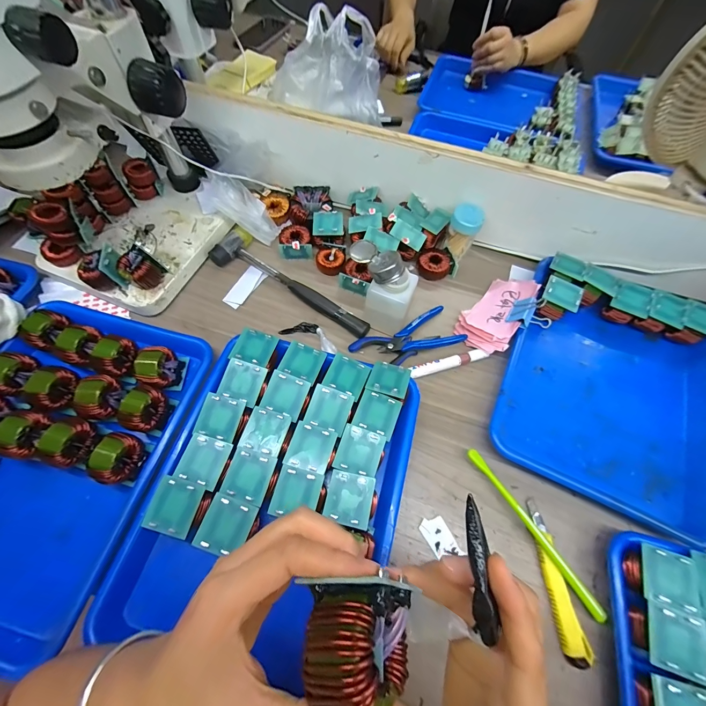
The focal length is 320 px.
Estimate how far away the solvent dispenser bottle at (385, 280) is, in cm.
40.5
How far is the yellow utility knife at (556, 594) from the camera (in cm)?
32.3
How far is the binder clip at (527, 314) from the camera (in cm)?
42.9
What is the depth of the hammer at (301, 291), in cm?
47.1
